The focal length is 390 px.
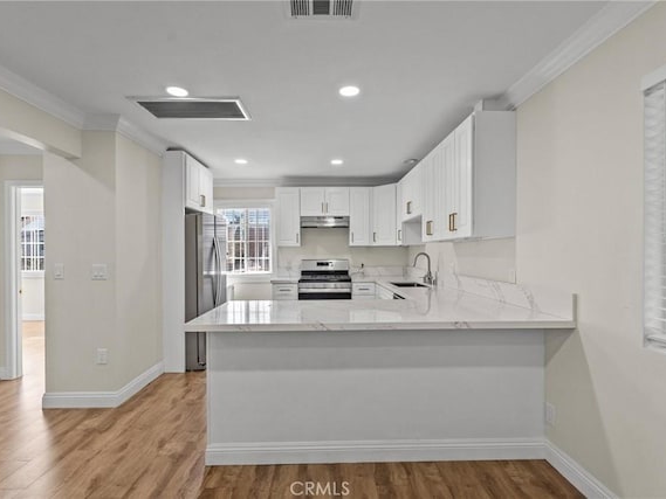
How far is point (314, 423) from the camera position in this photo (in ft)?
7.82

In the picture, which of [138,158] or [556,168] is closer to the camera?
[556,168]

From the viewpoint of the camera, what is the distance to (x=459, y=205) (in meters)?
2.94

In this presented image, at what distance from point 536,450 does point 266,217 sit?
4.63 meters

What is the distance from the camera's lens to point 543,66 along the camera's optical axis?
2.32m

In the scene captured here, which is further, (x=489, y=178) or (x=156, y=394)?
(x=156, y=394)

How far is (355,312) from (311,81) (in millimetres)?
1518

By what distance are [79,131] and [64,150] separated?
26cm

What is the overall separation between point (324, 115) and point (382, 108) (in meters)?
0.46

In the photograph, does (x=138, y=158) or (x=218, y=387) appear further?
(x=138, y=158)

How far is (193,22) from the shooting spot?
6.13 feet

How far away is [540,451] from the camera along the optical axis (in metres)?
2.43

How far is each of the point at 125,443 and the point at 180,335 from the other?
1.67 m

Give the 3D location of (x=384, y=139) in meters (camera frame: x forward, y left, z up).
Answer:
(3.86, -0.51, 1.08)

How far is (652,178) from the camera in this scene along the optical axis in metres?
1.68

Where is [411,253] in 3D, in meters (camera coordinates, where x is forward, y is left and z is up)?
(5.97, -1.19, -0.05)

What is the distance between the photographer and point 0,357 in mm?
3934

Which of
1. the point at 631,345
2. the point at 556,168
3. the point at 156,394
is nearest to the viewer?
the point at 631,345

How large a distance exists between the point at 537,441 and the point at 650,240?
145cm

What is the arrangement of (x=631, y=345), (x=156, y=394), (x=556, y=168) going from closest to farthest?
(x=631, y=345) < (x=556, y=168) < (x=156, y=394)

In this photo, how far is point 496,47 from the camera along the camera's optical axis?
7.00ft

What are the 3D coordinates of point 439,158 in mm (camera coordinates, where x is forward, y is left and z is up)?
(3436, -929, 799)

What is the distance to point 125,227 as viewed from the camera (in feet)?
11.4
